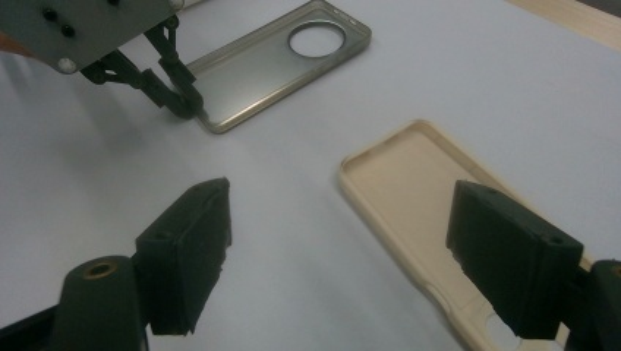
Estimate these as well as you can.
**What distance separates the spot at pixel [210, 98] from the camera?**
10.1 inches

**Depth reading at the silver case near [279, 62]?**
10.9 inches

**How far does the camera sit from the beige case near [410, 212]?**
7.8 inches

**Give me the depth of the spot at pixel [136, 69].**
8.4 inches

